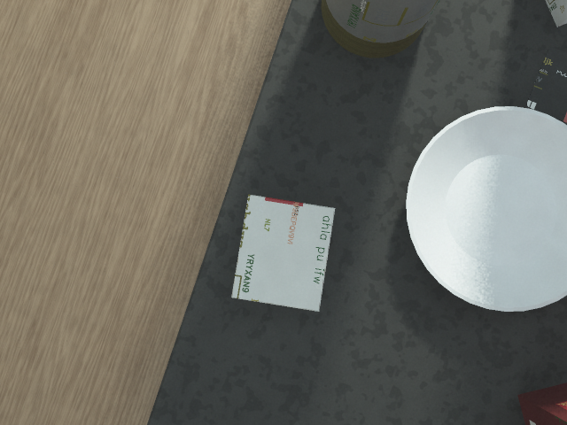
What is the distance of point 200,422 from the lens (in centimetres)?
55.4

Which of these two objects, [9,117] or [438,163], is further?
[9,117]

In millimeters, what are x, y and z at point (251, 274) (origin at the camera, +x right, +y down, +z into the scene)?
(-24, 47, 533)

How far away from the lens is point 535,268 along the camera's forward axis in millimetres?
555

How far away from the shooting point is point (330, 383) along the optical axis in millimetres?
557

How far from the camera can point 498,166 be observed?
56.6cm

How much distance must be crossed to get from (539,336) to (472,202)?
0.118 metres

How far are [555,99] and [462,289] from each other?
0.176 meters

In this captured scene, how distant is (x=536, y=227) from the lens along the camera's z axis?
562mm

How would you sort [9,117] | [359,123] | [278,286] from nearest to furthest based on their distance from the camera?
[278,286] → [359,123] → [9,117]

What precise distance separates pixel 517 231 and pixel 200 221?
0.899 m

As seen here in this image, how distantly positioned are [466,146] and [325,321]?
0.179 metres

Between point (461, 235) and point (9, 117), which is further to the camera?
point (9, 117)

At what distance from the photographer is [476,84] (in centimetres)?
57.4

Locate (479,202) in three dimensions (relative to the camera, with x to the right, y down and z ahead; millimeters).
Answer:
(157, -8, 563)

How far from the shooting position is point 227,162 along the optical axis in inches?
55.06

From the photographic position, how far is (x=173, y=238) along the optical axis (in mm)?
1387
